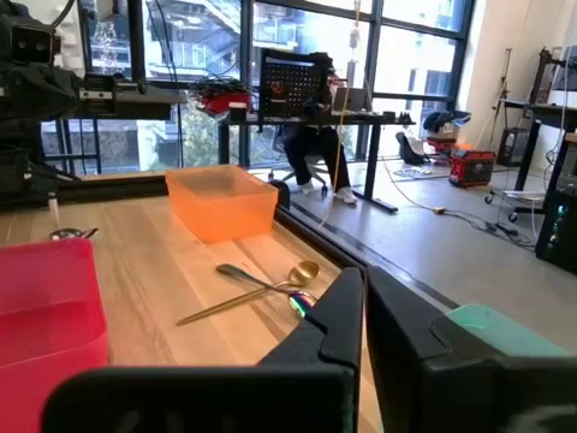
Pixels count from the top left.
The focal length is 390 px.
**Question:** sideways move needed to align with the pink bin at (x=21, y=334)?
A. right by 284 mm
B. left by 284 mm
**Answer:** B

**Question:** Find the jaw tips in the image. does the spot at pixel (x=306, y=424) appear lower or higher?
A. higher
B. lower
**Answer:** B

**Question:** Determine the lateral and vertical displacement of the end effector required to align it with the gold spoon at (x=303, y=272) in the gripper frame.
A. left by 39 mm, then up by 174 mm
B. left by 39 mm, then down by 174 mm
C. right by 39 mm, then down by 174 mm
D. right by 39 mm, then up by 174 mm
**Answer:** B

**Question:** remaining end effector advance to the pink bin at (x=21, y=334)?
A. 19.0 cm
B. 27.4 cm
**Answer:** A

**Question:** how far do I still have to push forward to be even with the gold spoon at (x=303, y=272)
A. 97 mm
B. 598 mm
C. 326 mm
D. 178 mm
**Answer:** C

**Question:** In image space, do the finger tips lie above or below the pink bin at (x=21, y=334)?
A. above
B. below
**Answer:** A

